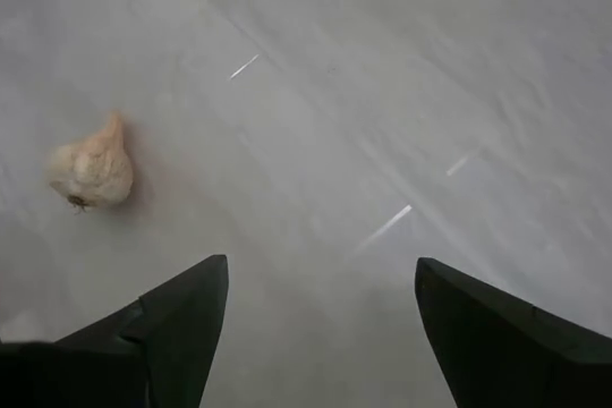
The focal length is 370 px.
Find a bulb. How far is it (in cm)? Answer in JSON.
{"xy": [93, 170], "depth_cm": 18.4}
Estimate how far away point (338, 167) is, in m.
0.191
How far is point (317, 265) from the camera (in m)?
0.179
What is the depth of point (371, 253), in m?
0.174
